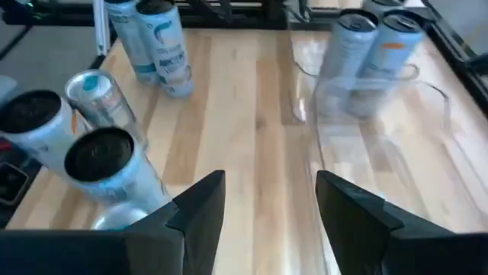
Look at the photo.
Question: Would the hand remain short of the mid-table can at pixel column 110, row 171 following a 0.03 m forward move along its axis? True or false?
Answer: true

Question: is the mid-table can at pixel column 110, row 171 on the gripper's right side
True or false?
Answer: false

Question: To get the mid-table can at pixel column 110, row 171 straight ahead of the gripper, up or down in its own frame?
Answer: down

